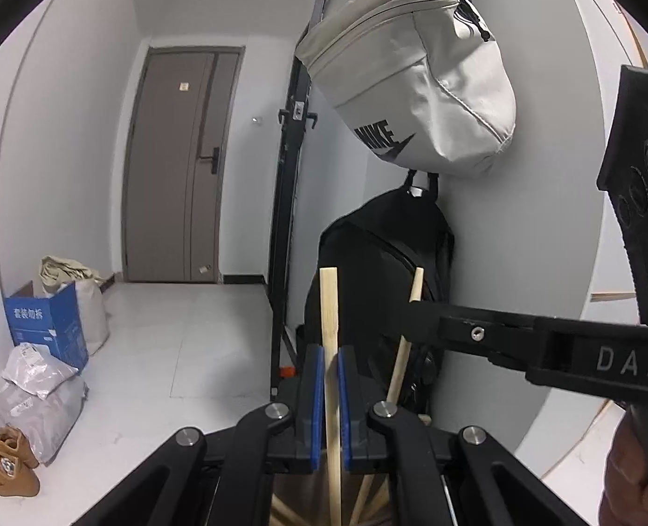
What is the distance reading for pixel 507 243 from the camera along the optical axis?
27.9cm

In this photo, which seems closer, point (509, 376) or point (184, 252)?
point (509, 376)

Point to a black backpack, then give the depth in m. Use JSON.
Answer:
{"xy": [375, 266], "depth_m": 0.324}

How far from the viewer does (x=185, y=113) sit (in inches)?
72.94

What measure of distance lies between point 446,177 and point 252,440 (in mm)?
409

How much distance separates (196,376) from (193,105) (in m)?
1.97

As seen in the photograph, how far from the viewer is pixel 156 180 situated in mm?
1914

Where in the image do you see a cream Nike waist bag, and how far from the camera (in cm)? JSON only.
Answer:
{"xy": [417, 75], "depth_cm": 21.2}

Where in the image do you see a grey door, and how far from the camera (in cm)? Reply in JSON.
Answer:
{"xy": [180, 163], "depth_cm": 194.6}

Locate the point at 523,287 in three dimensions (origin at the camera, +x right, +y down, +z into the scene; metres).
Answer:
(0.216, 0.023, 0.256)

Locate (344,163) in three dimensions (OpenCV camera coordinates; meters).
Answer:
(0.058, -0.289, 0.796)

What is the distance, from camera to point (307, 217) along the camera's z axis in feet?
3.71

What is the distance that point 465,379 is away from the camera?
32.9 cm

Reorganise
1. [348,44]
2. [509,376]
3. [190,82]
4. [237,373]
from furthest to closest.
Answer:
[190,82], [237,373], [509,376], [348,44]

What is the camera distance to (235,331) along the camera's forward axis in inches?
58.68

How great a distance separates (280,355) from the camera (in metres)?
1.24

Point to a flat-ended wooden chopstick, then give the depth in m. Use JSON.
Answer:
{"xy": [330, 321], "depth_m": 0.128}

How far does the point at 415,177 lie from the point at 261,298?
1.78 m

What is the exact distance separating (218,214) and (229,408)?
1629 millimetres

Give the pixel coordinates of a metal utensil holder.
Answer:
(324, 494)

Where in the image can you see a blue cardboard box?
(49, 326)

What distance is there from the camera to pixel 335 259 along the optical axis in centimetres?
40.2

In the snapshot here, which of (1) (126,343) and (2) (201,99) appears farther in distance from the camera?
(2) (201,99)
